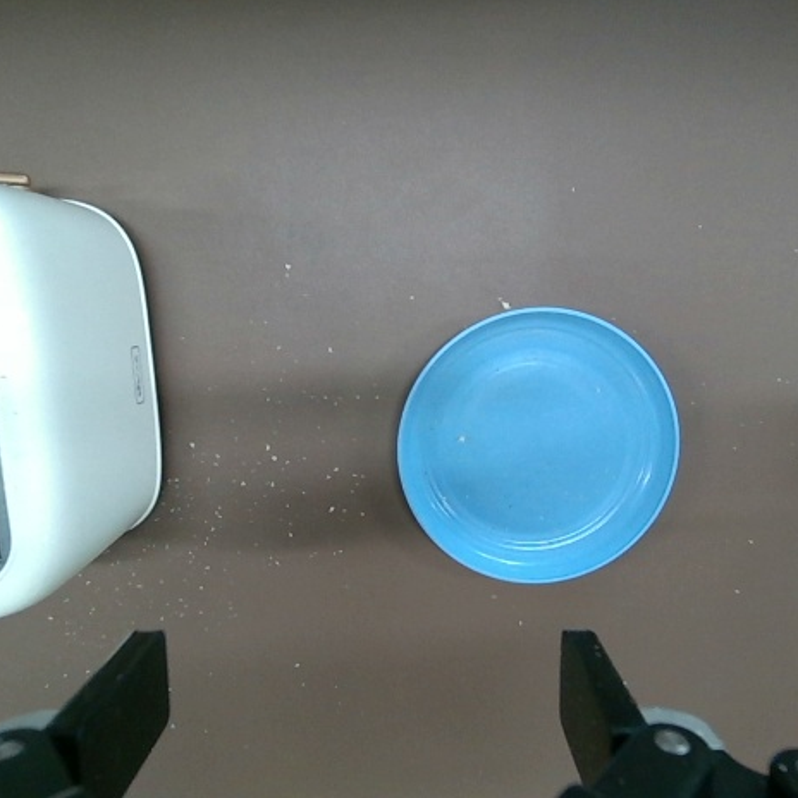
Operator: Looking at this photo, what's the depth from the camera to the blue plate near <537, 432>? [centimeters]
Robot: ~48.3 centimeters
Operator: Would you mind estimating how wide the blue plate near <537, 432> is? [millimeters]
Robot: ~199 millimeters
